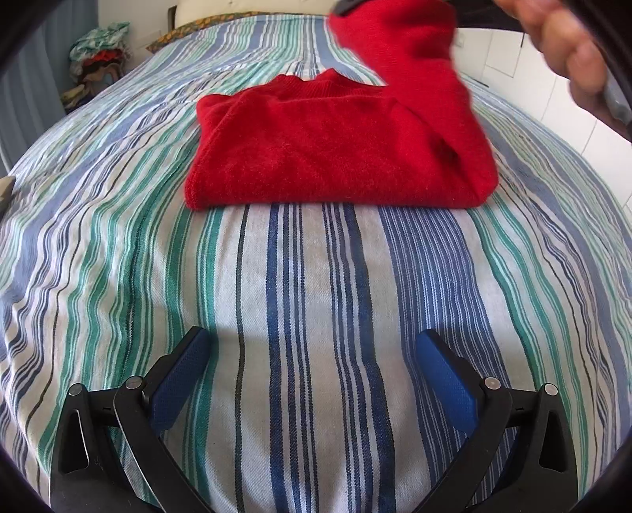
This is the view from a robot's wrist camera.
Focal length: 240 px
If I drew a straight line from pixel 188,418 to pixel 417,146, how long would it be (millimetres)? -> The distance is about 207 mm.
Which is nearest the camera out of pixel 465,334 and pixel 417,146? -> It looks like pixel 465,334 is nearer.
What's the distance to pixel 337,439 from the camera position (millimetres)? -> I'd say 72 mm.
